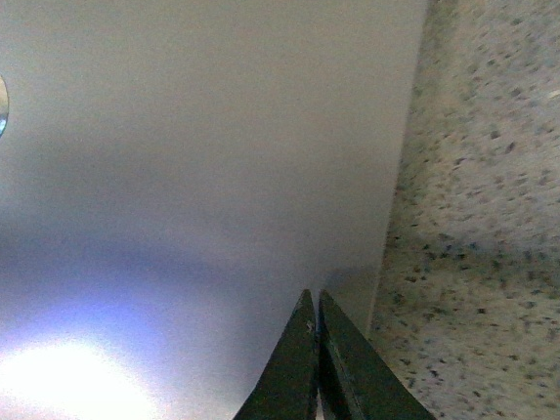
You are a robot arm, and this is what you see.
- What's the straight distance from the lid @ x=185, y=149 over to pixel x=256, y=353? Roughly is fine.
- approx. 6 cm
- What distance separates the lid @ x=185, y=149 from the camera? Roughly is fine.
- approx. 12 cm
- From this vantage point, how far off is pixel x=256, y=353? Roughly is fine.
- approx. 11 cm
